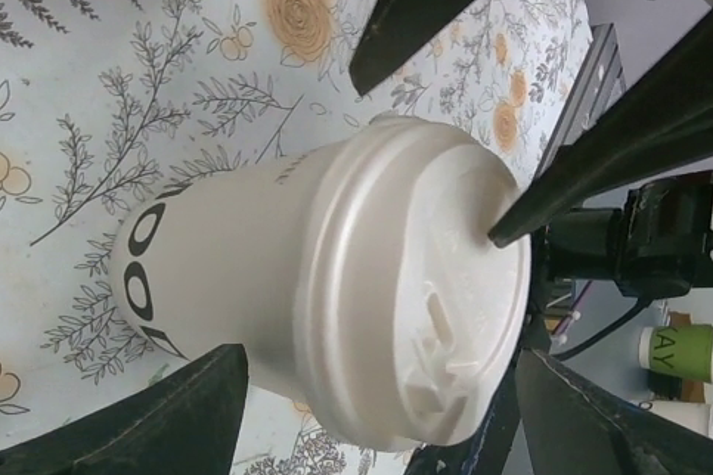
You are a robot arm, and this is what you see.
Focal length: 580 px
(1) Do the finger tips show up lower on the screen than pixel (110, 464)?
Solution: No.
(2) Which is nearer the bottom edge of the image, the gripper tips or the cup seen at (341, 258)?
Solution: The gripper tips are nearer the bottom of the image than the cup seen at (341, 258).
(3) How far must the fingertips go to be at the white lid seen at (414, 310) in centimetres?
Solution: The fingertips are 2.5 cm from the white lid seen at (414, 310).
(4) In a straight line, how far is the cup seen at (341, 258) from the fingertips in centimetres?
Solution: The gap is 3.8 cm.
